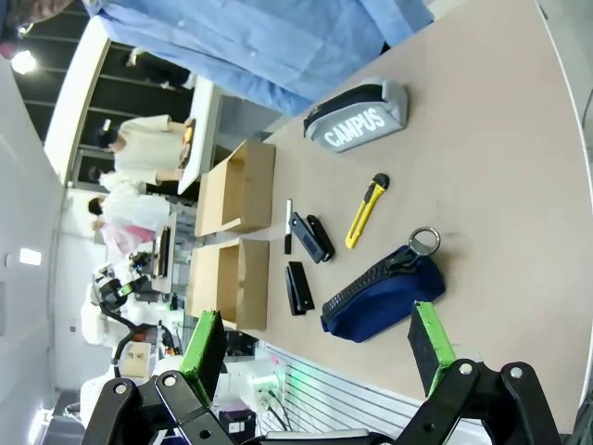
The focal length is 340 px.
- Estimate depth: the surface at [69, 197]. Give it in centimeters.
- 527.6 centimeters
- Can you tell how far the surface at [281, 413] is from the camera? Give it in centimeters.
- 98.7 centimeters
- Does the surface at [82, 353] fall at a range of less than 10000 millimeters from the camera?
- yes
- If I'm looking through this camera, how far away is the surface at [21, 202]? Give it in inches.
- 118.8 inches
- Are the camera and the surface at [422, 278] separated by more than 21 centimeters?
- yes
